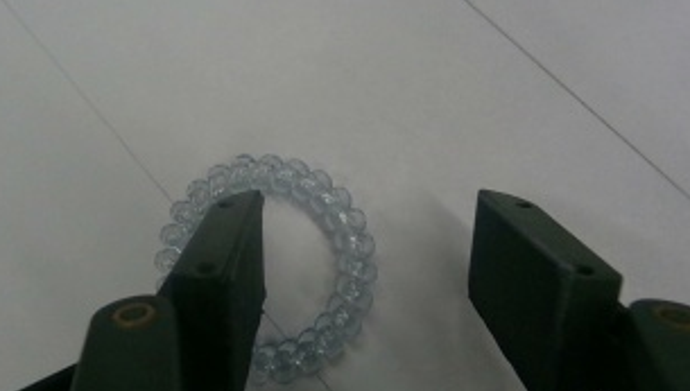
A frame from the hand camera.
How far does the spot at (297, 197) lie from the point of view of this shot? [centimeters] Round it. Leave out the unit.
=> 13
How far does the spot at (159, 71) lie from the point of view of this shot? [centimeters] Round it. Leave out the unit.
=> 14
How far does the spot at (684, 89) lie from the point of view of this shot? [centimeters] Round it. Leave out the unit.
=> 13
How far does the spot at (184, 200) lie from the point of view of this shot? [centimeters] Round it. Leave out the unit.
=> 13
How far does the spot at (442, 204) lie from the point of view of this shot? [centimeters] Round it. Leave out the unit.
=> 12
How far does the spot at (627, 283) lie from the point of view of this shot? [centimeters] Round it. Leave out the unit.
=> 12
